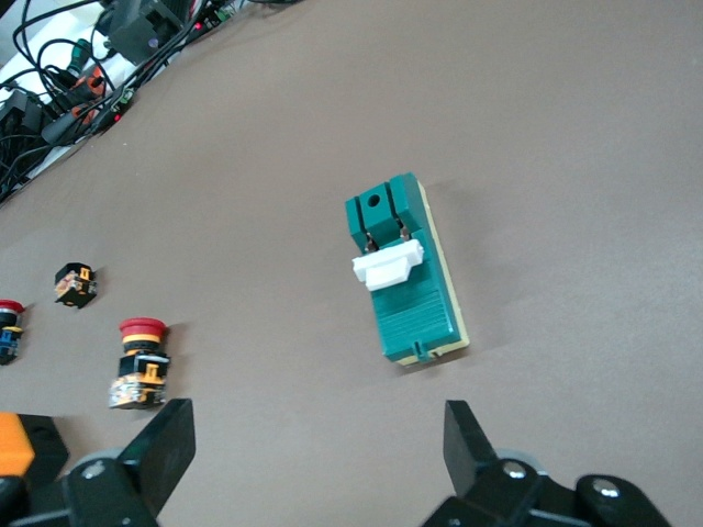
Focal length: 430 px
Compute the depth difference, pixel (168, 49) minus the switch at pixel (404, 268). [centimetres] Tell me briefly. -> Around 39.0 centimetres, I think.
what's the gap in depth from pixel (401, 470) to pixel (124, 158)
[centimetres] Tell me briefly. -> By about 35.0 centimetres.
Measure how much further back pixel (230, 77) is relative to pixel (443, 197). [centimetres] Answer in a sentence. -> Pixel (230, 77) is 22.5 centimetres farther back.
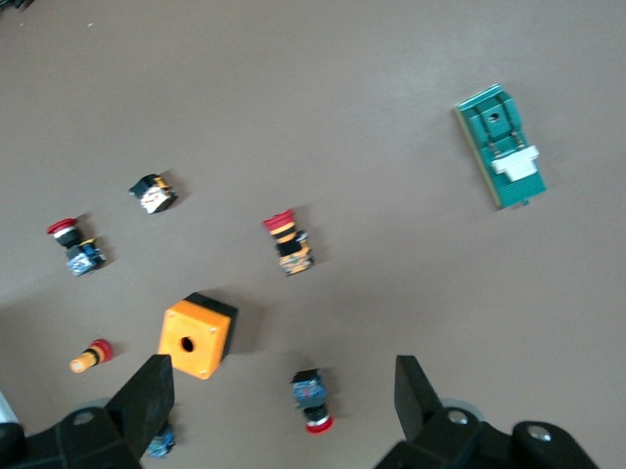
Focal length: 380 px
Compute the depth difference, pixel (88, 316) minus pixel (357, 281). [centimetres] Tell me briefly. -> Around 10.8 centimetres, I think.
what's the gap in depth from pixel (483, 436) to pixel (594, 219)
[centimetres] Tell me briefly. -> By about 29.6 centimetres.
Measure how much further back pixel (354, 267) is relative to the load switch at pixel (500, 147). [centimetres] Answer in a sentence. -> Pixel (354, 267) is 9.4 centimetres farther back.
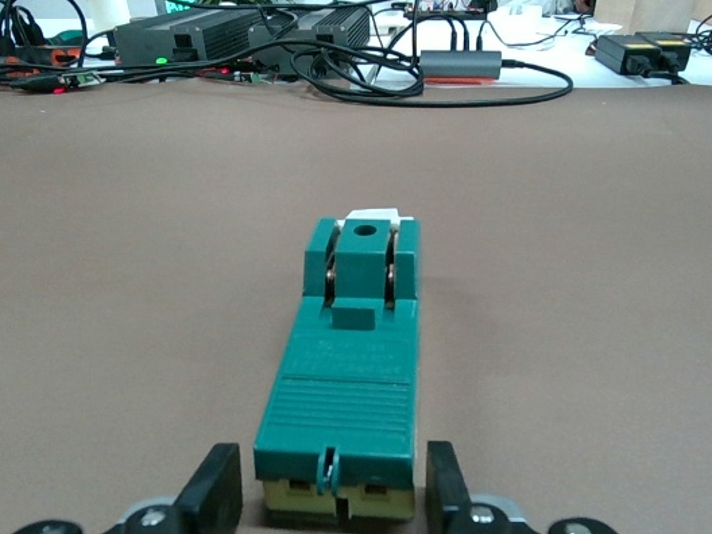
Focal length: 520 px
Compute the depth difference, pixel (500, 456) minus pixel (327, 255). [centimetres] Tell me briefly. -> Around -2.9 centimetres, I think.
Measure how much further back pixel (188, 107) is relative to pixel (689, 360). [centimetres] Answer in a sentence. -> Pixel (188, 107) is 35.1 centimetres farther back.
